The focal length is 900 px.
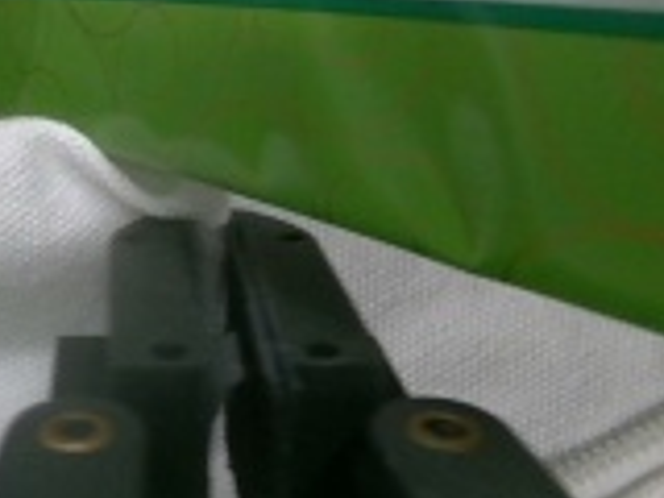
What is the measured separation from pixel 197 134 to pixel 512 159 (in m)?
0.03

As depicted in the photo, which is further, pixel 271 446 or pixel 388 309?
pixel 388 309

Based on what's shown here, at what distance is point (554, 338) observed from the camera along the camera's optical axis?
6.04 inches

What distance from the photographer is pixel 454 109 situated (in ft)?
0.27

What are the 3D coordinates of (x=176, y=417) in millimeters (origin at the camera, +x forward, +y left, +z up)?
(76, 13, -14)

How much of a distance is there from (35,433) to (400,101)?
0.145ft

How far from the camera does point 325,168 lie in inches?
3.03

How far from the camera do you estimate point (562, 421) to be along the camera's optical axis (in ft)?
0.50

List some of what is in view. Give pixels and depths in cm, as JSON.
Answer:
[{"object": "packet", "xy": [520, 213], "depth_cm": 7.4}]

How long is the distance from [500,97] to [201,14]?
2.7 centimetres

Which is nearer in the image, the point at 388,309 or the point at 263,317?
the point at 263,317

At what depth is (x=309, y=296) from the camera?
8.9cm

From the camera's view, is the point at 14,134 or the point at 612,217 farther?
the point at 14,134

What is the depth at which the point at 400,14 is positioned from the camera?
84mm

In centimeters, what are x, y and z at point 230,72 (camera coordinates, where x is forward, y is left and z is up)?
(8.0, 0.9, 1.6)

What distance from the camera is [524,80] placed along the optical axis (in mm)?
78

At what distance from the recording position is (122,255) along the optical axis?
0.09 metres

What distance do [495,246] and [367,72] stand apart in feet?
0.08
